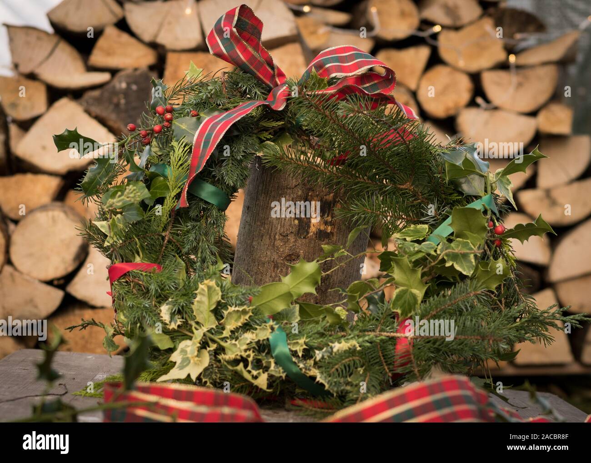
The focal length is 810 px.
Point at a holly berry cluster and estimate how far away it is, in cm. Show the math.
Location: (158, 126)
Edge pixels: (130, 131), (194, 109)
Size in pixels = sqrt((194 - 130)^2 + (131 - 109)^2) = 68 px
True size ≈ 6.2 cm
Depth = focal length * true size / size in pixels = 810 * 6.2 / 68 = 73.9 cm
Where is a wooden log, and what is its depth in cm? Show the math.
Location: (291, 233)
Edge pixels: (244, 197), (352, 281)
Size in pixels = sqrt((352 - 244)^2 + (281 - 197)^2) = 137 px
True size ≈ 13.0 cm
Depth = focal length * true size / size in pixels = 810 * 13.0 / 137 = 76.9 cm
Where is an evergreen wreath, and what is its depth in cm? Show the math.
Location: (274, 315)
Edge pixels: (82, 198), (583, 315)
Size in pixels = sqrt((583 - 82)^2 + (315 - 198)^2) = 514 px
True size ≈ 44.0 cm
Depth = focal length * true size / size in pixels = 810 * 44.0 / 514 = 69.3 cm
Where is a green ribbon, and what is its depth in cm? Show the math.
Location: (198, 188)
Edge pixels: (151, 165), (229, 203)
Size in pixels = sqrt((229 - 151)^2 + (203 - 165)^2) = 87 px
True size ≈ 7.7 cm
Depth = focal length * true size / size in pixels = 810 * 7.7 / 87 = 71.7 cm
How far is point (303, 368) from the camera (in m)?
0.63
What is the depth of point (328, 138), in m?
0.71
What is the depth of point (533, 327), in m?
0.68
